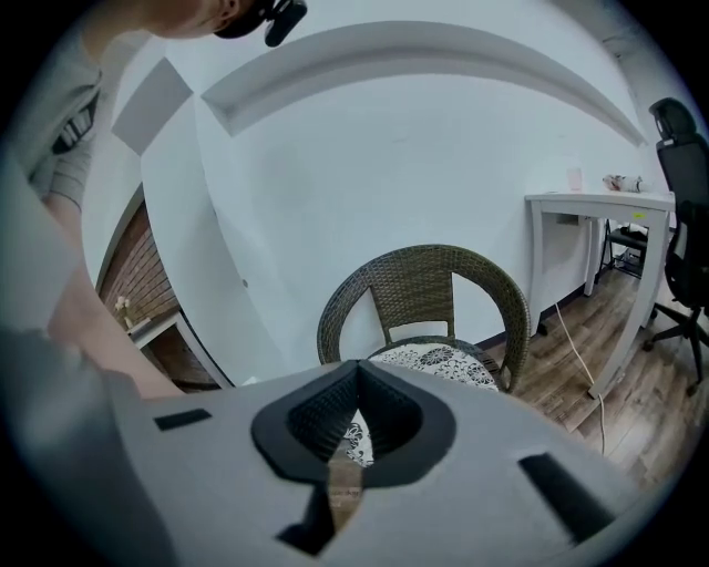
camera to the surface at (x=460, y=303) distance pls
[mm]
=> 671 millimeters.
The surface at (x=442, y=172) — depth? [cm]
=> 51.1 centimeters.
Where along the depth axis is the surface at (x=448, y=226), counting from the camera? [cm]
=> 57.3 centimeters.
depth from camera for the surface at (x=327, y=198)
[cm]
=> 55.7 centimeters.
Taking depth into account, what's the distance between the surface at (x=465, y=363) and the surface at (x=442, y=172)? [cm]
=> 63.1 centimeters.
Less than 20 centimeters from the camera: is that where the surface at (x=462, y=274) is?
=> No.
